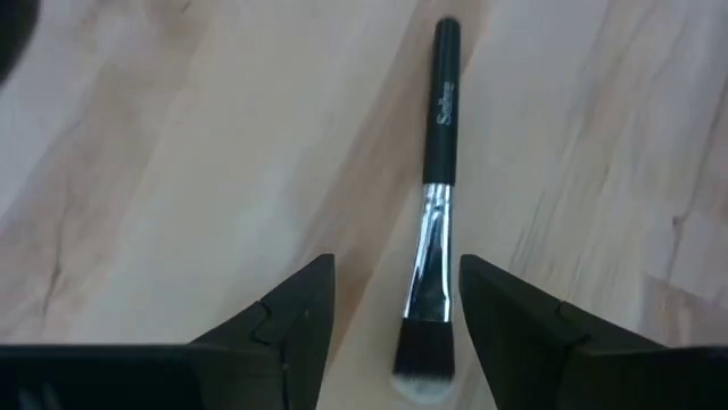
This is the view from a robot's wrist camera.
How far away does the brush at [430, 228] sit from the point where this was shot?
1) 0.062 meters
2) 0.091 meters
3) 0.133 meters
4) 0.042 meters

3

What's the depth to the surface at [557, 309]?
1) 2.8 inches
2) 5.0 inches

1

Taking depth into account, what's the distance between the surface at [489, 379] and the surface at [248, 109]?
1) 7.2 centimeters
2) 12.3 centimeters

2

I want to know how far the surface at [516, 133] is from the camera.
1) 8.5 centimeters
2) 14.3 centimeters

2

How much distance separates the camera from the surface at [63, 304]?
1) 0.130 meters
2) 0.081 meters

1

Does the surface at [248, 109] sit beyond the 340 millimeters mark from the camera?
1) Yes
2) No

2

